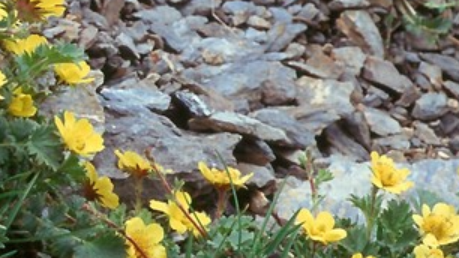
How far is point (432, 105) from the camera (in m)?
4.172
